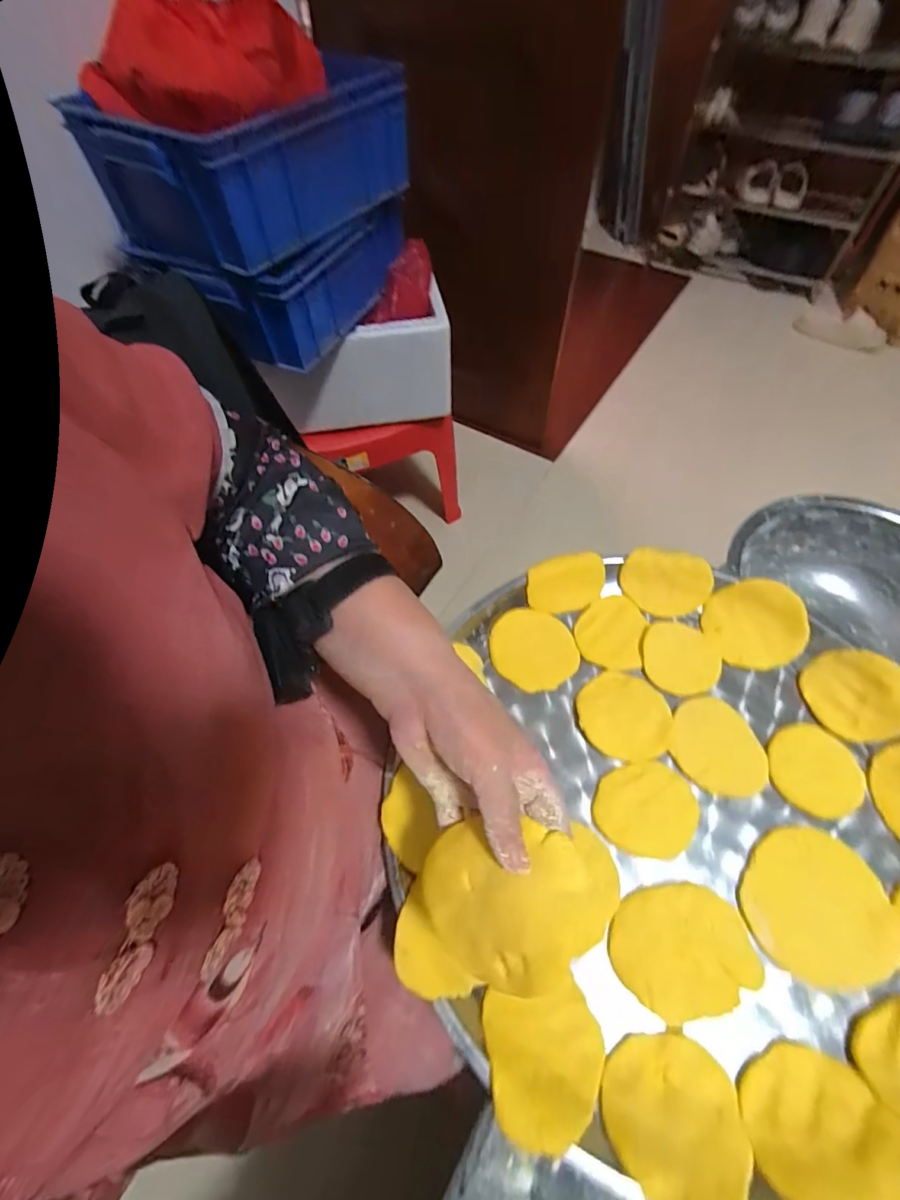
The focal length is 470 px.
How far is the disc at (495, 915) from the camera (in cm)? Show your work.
Opposite edges: (419, 897), (593, 898)
Real span ≈ 9.2 cm
Span in the image = sqrt((593 - 419)^2 + (898 - 897)^2) = 174 px
Distance = focal length * real span / span in the image = 470 * 9.2 / 174 = 24.9 cm
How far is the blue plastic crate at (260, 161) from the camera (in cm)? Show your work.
Opposite edges: (68, 130), (405, 79)
Real span ≈ 43.8 cm
Span in the image = sqrt((405 - 68)^2 + (130 - 79)^2) = 341 px
Distance = focal length * real span / span in the image = 470 * 43.8 / 341 = 60.4 cm
